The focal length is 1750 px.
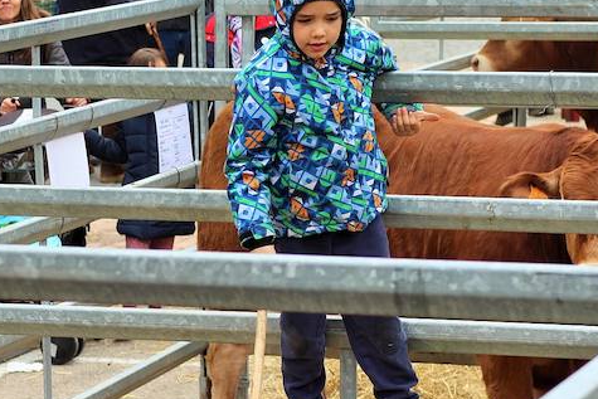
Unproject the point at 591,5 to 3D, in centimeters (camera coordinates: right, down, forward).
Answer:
(99, -66, 591)

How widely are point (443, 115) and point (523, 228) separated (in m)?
3.10

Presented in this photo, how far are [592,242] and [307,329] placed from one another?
51.7 inches

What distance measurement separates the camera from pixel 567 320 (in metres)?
2.26

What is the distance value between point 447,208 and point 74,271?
174 centimetres

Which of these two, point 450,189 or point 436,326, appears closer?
point 436,326

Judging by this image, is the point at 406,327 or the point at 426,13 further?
the point at 426,13

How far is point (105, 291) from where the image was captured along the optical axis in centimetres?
232

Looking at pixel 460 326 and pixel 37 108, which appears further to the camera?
pixel 37 108

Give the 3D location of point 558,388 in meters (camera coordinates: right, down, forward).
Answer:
(0.27, 0.20, 1.85)

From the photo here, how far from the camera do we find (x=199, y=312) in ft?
14.9

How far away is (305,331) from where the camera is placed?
443 centimetres

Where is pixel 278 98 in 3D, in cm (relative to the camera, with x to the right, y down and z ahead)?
(-5, -25, 427)

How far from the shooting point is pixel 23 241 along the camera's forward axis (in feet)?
16.7

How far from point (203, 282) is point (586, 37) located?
4.57m

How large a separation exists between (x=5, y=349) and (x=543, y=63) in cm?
556

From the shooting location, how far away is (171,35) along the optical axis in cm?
1076

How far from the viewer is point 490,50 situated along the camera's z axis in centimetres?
989

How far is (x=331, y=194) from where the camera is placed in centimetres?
434

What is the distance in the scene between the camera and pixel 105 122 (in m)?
5.46

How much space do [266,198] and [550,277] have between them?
214 centimetres
